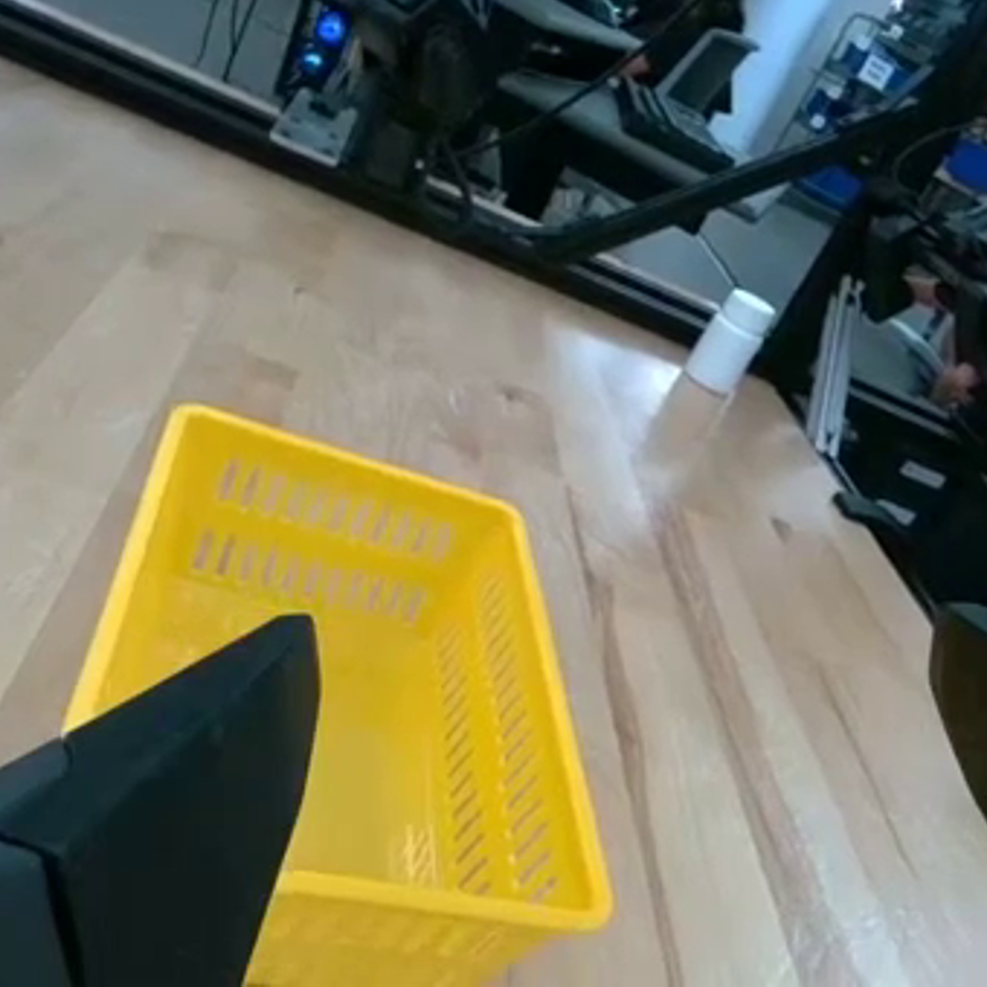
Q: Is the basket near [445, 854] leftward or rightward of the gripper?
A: left
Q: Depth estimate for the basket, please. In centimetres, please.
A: 26
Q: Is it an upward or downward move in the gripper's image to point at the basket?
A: down
